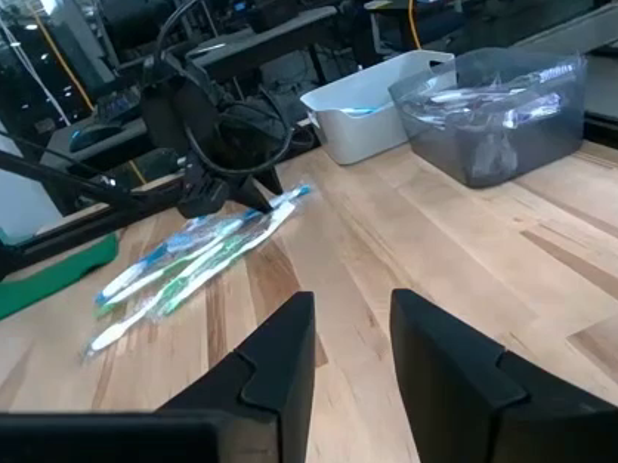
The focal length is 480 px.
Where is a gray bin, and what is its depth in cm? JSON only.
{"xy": [490, 135], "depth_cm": 44.0}
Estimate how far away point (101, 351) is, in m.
0.44
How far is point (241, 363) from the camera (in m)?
0.07
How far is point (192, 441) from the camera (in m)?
0.04
